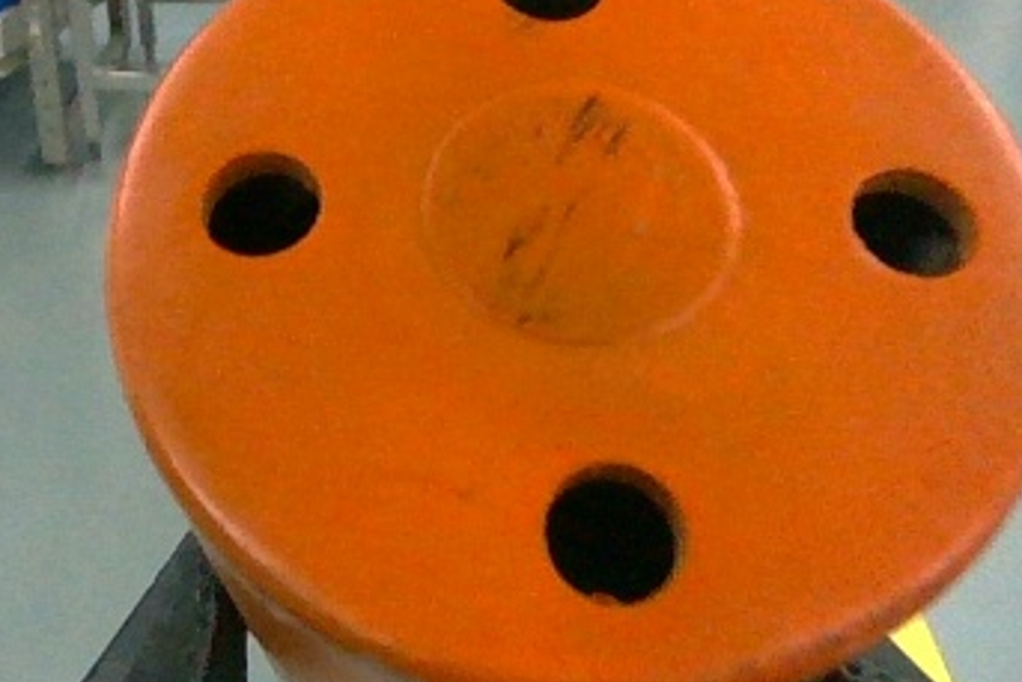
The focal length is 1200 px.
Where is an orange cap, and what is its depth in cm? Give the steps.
Location: (576, 311)
Endpoints: (188, 510), (982, 92)
Size in the image = √((982 - 188)² + (510 - 92)²) = 897 px
True size ≈ 4.9 cm
Depth = focal length · true size / size in the image = 1200 · 4.9 / 897 = 6.6 cm
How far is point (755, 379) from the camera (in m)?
0.065
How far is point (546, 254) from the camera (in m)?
0.065
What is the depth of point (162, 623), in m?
0.080
